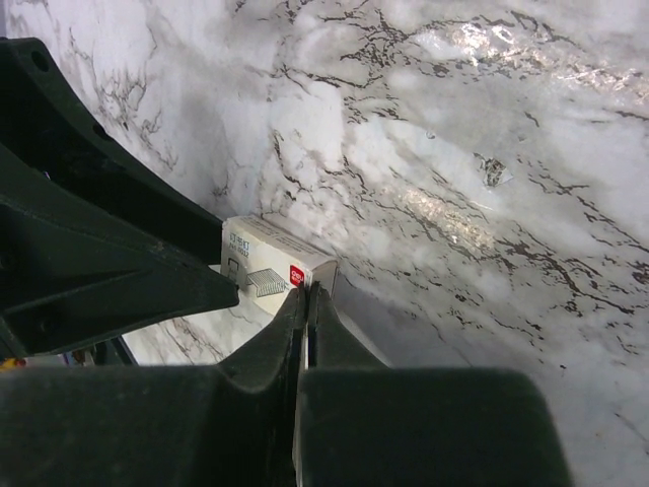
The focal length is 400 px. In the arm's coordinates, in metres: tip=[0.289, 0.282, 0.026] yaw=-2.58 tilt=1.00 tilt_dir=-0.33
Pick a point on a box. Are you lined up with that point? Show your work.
Box: at (265, 259)
Going straight down, the gripper lands at: (333, 291)
Gap right in the image ~ -0.023 m
Gap up in the image ~ 0.012 m
Image right, in the arm's axes = (cos(yaw), sin(yaw)) = (cos(-2.58), sin(-2.58)) = (-0.846, -0.533)
Image up, in the arm's axes = (-sin(yaw), cos(yaw)) = (0.533, -0.846)
Move = gap right * image right + gap up * image up = -0.023 * (-0.846, -0.533) + 0.012 * (0.533, -0.846) = (0.026, 0.002) m
Goal = tip + move = (0.289, 0.282) + (0.026, 0.002) = (0.315, 0.284) m
Length of the move = sqrt(0.026**2 + 0.002**2) = 0.026 m
Lined up (within 0.02 m)? 0.026 >= 0.02, so no
